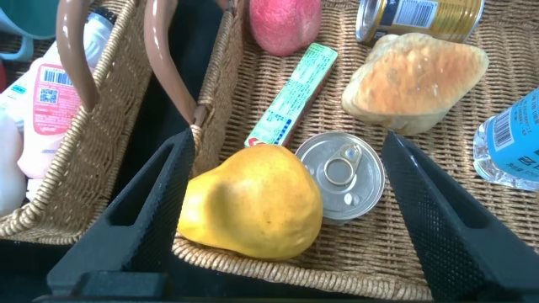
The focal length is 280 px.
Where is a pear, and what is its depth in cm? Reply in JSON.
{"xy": [253, 202], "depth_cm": 14.4}
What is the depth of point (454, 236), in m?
0.08
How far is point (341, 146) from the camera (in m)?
0.20
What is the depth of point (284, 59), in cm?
28.8
